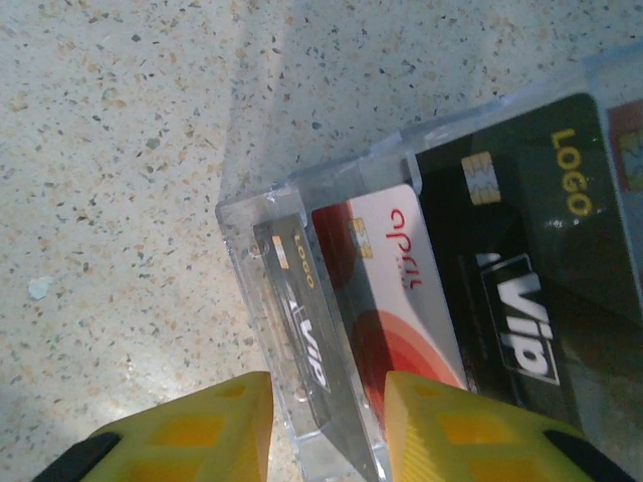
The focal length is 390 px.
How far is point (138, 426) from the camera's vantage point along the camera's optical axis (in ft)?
0.218

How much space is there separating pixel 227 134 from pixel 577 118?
0.119 metres

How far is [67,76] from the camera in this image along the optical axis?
14.5cm

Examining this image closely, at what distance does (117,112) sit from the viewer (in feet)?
0.484

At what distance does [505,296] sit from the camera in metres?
0.090

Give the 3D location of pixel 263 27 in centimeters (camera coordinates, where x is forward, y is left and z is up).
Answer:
(14.9, 2.3, 8.3)

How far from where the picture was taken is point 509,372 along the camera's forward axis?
0.315 feet

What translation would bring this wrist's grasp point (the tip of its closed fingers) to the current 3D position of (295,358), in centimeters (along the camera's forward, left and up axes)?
(6.5, 1.2, -1.1)

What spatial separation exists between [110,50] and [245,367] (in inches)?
5.20

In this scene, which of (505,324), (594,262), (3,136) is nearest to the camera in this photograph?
(594,262)

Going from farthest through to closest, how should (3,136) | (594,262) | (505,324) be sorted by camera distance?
1. (3,136)
2. (505,324)
3. (594,262)

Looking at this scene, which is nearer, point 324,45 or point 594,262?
point 594,262

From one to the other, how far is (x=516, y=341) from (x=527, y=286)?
0.016 meters

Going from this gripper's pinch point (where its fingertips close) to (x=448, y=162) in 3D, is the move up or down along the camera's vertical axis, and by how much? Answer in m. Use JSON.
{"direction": "up", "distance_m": 0.054}

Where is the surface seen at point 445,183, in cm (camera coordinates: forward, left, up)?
(9.4, -2.9, 1.5)

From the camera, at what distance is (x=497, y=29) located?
157mm

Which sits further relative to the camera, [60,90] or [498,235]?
[60,90]

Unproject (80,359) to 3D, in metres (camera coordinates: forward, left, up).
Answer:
(0.154, 0.095, -0.045)

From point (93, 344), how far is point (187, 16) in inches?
5.18

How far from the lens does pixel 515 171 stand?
0.079 m

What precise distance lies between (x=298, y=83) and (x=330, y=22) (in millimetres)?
27

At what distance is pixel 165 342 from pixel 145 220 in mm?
49

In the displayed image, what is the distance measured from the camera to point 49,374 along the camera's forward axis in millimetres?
153

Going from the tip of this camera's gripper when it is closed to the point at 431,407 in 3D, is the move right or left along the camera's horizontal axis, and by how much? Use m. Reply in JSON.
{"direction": "right", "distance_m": 0.018}

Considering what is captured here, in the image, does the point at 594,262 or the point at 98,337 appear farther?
the point at 98,337

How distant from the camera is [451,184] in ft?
0.304

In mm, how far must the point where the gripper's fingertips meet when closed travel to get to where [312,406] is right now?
72
